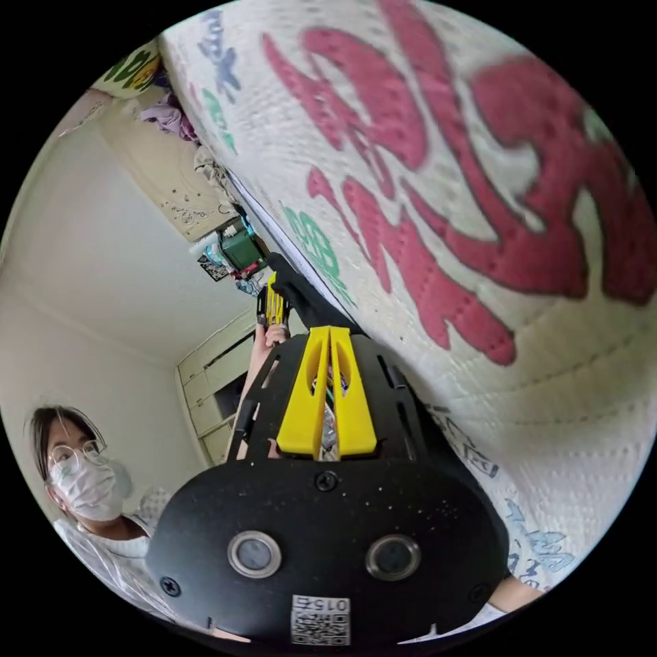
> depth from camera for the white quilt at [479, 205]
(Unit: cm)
Approx. 2.8 cm.
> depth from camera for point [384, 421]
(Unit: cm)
Approx. 6.7 cm.
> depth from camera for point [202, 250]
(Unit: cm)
Approx. 181.0 cm.
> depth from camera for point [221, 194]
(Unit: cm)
Approx. 113.5 cm.
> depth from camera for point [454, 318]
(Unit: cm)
Approx. 6.2 cm.
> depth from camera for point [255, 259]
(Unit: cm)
Approx. 206.6 cm.
